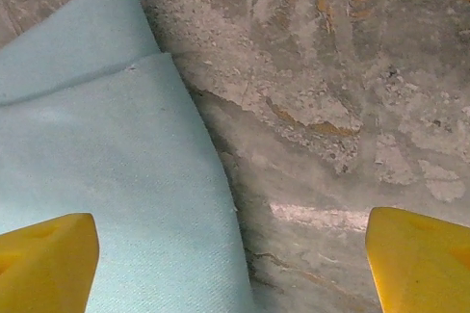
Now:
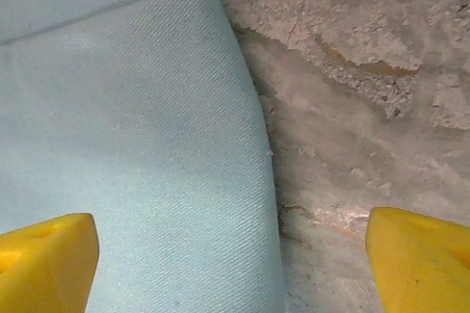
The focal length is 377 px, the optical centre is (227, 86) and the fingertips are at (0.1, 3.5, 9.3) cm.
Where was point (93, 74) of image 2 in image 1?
[65, 142]
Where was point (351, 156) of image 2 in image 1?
[309, 208]
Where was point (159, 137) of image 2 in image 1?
[132, 197]
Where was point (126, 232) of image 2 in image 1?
[107, 287]
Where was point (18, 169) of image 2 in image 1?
[7, 225]
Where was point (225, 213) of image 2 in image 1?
[198, 268]
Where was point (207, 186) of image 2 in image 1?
[180, 242]
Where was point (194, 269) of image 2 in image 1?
out of view
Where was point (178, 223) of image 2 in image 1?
[156, 278]
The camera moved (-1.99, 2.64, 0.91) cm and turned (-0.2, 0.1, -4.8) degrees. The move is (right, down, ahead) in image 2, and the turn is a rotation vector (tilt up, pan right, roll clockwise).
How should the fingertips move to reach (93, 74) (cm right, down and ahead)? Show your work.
Same point in image 1: (65, 142)
Lens distortion: small
Corrected for the turn = (65, 142) rotated by (0.2, -0.1, 4.8) degrees = (60, 127)
Shift in y = 127 - 74 = 53 px
Pixels from centre = 127 - 86 = 41 px
Depth = (focal length × move down - pixels from centre × move ahead) / shift = (377 × 2.64 - 41 × 0.91) / 53 = (995.28 - 37.31) / 53 = 957.97 / 53 = 18.1 cm
Right of the camera = (x - centre x) × depth / focal length = (93 - 227) × 18.1 / 377 = -6.4 cm
Down from the camera = (y - centre y) × depth / focal length = (74 - 86) × 18.1 / 377 = -0.6 cm
Offset = (right, down, depth) - fingertips = (-6.4, -0.6, 18.1) - (0.1, 3.5, 9.3) = (-6.5, -4.1, 8.8) cm
Is that point where the fingertips would close? no
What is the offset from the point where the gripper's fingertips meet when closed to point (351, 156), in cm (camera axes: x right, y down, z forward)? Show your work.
Same point in image 1: (309, 208)
Lens distortion: small
Corrected for the turn = (309, 208) rotated by (0.2, -0.1, 4.8) degrees = (298, 213)
Shift in y = 213 - 156 = 57 px
Pixels from centre = 213 - 86 = 127 px
Depth = (focal length × move down - pixels from centre × move ahead) / shift = (377 × 2.64 - 127 × 0.91) / 57 = (995.28 - 115.57) / 57 = 879.71 / 57 = 15.4 cm
Right of the camera = (x - centre x) × depth / focal length = (351 - 227) × 15.4 / 377 = 5.1 cm
Down from the camera = (y - centre y) × depth / focal length = (156 - 86) × 15.4 / 377 = 2.9 cm
Offset = (right, down, depth) - fingertips = (5.1, 2.9, 15.4) - (0.1, 3.5, 9.3) = (5.0, -0.6, 6.1) cm
Is that point where the fingertips would close? no
